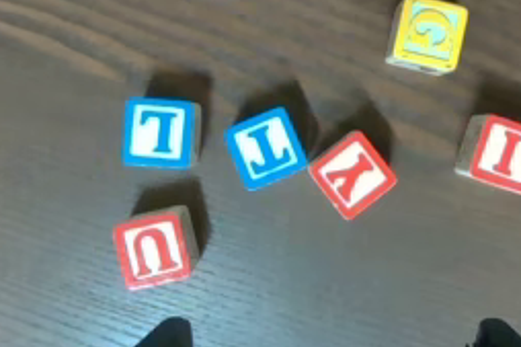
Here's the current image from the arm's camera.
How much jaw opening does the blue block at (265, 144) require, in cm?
Best guess: 3 cm.
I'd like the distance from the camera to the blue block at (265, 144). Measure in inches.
About 12 in from the camera.
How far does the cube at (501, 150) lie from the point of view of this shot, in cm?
31 cm, roughly.
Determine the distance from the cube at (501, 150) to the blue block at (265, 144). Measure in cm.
My estimate is 11 cm.
